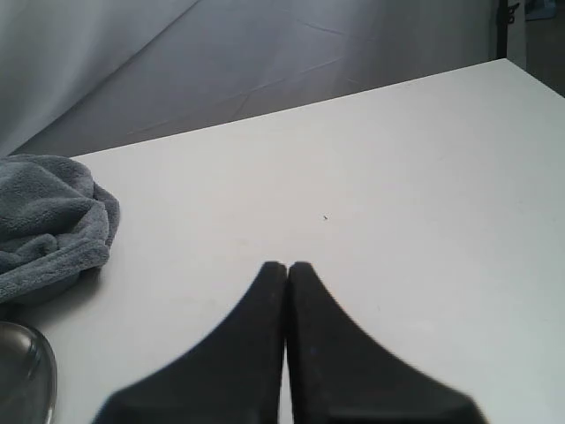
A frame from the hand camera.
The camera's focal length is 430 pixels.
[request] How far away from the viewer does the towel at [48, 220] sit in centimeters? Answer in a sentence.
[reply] In this image, the depth of the towel at [48, 220] is roughly 45.9 centimetres.
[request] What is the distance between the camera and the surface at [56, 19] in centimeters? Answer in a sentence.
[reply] The depth of the surface at [56, 19] is 100.2 centimetres.
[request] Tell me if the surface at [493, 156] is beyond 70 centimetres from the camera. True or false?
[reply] False
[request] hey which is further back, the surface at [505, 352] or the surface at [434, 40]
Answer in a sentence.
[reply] Comparing the surface at [505, 352] with the surface at [434, 40], the object at greater depth is the surface at [434, 40].
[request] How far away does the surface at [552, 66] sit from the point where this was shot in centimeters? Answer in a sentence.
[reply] Relative to the camera, the surface at [552, 66] sits at a depth of 232.0 centimetres.
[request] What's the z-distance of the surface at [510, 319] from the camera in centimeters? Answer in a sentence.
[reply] Looking through the camera, the surface at [510, 319] is about 30.1 centimetres away.
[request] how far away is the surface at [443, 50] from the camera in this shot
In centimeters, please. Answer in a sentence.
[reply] From the viewpoint of this photo, the surface at [443, 50] is 109.0 centimetres away.
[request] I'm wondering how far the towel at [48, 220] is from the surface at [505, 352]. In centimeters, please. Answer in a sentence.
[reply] The distance separating the surface at [505, 352] and the towel at [48, 220] is roughly 43.3 centimetres.
